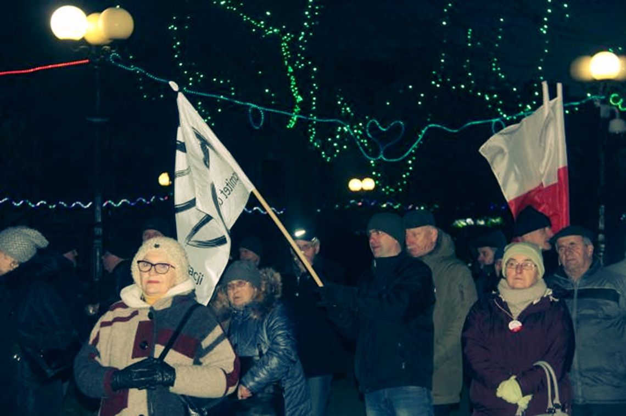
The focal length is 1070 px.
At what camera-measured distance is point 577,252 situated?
23.8ft

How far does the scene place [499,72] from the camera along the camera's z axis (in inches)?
694

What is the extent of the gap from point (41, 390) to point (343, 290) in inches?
80.1

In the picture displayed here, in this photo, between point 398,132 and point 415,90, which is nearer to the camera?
point 415,90

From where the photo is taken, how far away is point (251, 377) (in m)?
6.86

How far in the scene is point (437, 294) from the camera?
25.3 feet

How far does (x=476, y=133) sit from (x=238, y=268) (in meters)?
19.1

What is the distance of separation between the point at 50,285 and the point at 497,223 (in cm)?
2176

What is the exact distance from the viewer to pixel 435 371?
7512 millimetres

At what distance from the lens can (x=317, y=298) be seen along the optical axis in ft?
27.6

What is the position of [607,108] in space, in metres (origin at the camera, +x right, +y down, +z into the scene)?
(3.61, -1.23, 13.09)

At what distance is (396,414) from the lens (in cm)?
690

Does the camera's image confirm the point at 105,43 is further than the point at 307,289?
Yes

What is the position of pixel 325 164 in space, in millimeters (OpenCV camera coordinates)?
(320, -1091, 26516)

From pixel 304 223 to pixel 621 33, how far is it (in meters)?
8.58

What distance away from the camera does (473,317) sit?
629 centimetres

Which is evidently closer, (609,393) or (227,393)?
(227,393)

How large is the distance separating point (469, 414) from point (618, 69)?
14.9 ft

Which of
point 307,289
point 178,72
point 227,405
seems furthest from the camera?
point 178,72

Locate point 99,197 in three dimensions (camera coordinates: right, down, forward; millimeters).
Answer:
(-2270, -117, 11336)

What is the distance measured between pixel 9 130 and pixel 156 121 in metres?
3.69

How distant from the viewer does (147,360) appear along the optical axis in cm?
499

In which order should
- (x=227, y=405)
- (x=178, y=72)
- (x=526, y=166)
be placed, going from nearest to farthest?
(x=227, y=405), (x=526, y=166), (x=178, y=72)
